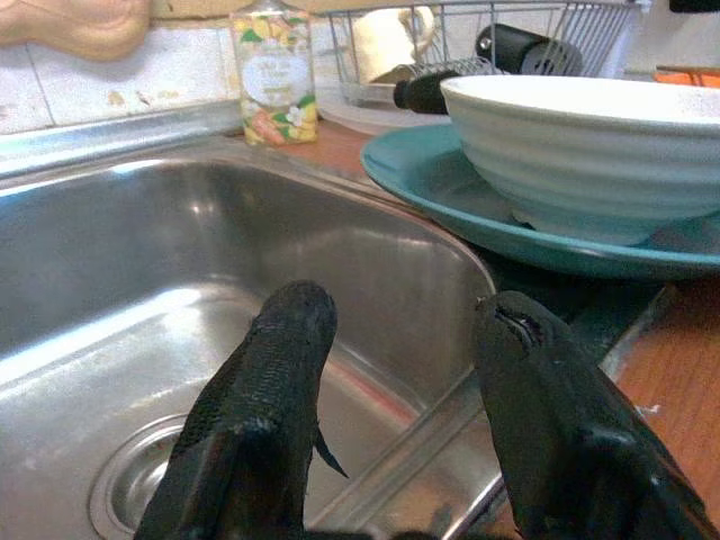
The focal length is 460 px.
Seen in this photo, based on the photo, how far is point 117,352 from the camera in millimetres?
396

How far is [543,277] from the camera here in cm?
19.3

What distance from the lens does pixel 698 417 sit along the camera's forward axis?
0.129 meters

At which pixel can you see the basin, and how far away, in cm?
[169,280], 43.4 cm

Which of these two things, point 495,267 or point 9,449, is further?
point 9,449

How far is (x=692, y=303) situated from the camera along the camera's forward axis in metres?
0.180

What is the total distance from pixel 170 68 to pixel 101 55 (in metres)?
0.069

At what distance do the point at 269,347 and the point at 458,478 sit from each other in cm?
6.9

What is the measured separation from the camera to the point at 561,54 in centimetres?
51.4

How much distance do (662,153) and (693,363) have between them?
71 mm

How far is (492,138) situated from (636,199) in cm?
5.9

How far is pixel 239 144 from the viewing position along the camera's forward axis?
43.3cm

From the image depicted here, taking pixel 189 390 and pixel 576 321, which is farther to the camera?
pixel 189 390

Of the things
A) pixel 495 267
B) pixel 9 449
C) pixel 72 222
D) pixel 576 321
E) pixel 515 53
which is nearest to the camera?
pixel 576 321

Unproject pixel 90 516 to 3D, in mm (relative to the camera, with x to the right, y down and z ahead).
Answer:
(-177, 158, 289)

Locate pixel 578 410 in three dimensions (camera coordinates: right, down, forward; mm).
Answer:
(29, 19, 62)

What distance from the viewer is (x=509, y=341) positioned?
0.264ft

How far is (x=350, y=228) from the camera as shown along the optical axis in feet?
1.032
